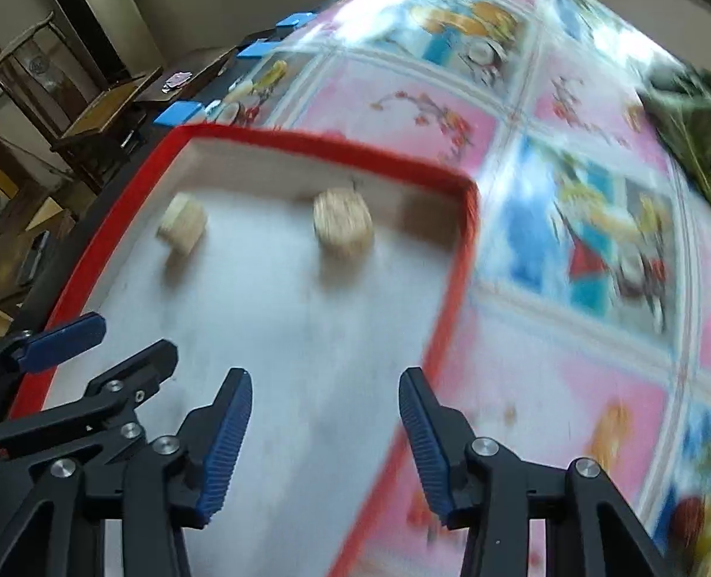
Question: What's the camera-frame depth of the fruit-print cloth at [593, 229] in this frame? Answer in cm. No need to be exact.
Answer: Looks like 18 centimeters.

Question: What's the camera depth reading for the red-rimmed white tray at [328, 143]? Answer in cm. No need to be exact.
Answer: Looks like 19 centimeters.

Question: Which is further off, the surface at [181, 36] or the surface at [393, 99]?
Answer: The surface at [181, 36] is deeper.

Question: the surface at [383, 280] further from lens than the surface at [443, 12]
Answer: no

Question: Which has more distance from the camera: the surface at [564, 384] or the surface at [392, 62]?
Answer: The surface at [392, 62] is deeper.

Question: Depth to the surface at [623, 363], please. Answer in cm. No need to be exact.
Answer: Looks like 15 centimeters.

